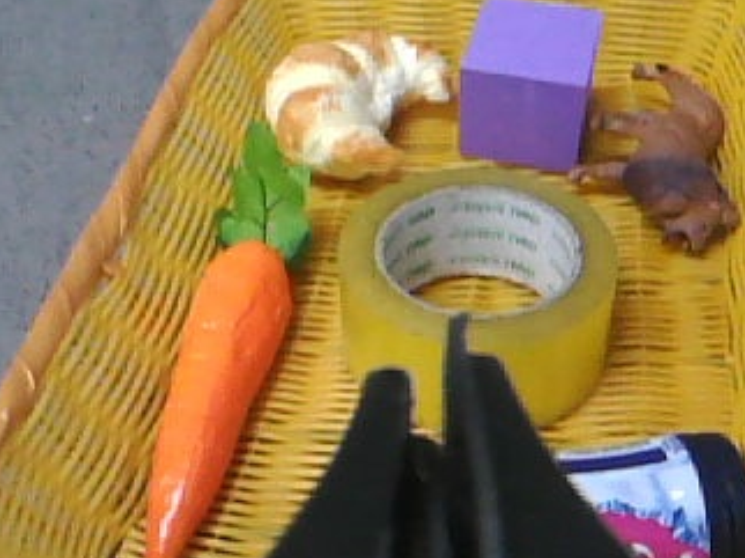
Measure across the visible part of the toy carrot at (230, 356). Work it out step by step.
Real size ≈ 3.8 cm
Opposite edges: (178, 339), (270, 370)
Size in pixels = sqrt((270 - 178)^2 + (370 - 339)^2) = 97 px
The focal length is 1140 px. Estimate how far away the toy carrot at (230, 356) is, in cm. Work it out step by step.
Distance = focal length * real size / size in pixels = 1140 * 3.8 / 97 = 44.7 cm
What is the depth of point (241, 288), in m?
0.455
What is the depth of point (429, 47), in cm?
58.5
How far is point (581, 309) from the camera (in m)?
0.420
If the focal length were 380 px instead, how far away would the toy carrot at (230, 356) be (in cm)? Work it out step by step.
Distance = focal length * real size / size in pixels = 380 * 3.8 / 97 = 14.9 cm
